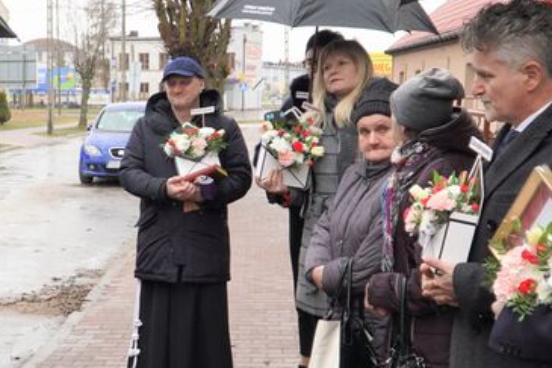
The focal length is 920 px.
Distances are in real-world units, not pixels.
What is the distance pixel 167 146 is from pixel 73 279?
5.68 metres

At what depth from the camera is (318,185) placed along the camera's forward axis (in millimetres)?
5051

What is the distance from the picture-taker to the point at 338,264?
13.4 ft

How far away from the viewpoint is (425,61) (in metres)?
25.6

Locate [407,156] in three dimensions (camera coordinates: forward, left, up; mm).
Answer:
(3543, -483, 99)

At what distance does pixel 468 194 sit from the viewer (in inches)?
114

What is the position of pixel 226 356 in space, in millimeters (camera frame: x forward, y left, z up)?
(5373, 291, -1011)

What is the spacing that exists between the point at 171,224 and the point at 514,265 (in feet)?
10.2

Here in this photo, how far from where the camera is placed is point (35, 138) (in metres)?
40.3

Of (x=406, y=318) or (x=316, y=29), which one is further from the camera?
(x=316, y=29)

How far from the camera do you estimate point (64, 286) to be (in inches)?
387

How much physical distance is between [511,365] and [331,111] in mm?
2524

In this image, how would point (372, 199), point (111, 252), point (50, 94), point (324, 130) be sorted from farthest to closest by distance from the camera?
point (50, 94), point (111, 252), point (324, 130), point (372, 199)

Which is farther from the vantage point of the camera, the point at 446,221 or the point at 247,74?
the point at 247,74

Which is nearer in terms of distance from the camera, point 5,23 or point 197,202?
point 5,23

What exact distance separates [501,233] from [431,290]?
44 centimetres

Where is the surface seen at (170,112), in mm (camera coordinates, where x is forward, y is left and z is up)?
(5340, 615, 414)

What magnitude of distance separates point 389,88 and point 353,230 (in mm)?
726

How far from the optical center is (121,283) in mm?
9724

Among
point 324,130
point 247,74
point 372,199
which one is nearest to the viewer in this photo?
point 372,199

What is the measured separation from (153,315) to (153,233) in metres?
0.48

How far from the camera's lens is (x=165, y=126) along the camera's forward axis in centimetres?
528

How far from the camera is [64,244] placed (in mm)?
12729
